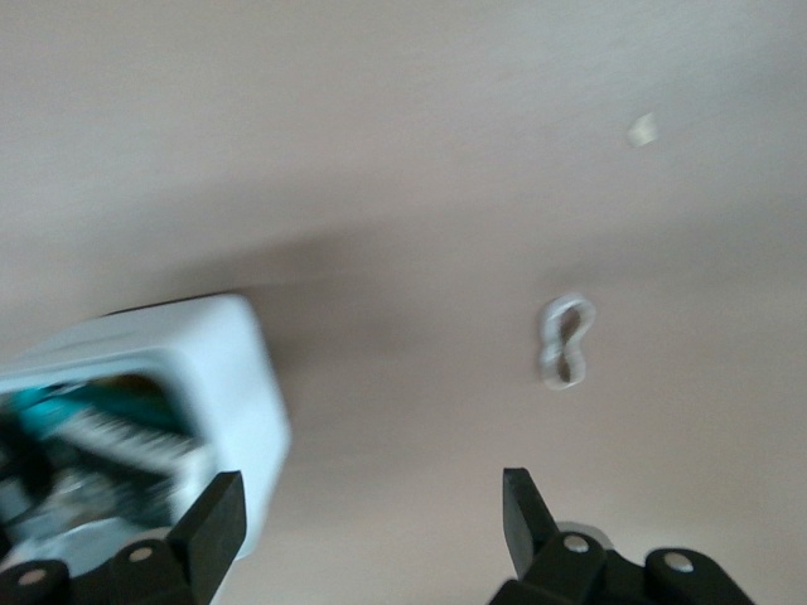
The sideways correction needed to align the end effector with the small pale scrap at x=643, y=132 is 0.171 m right.
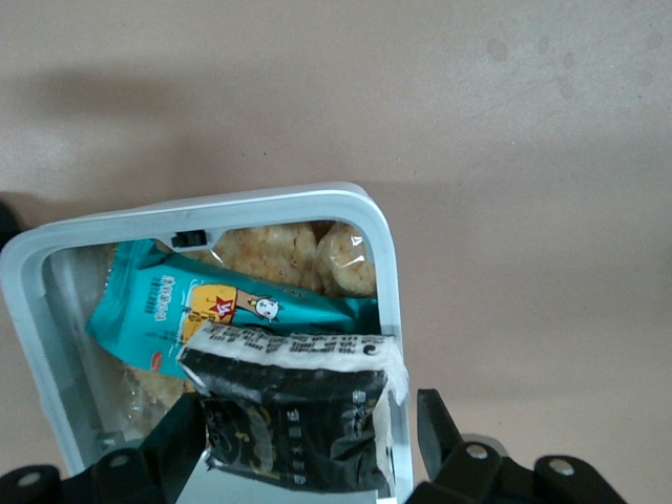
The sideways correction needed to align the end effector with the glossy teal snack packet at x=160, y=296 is 0.061 m left.
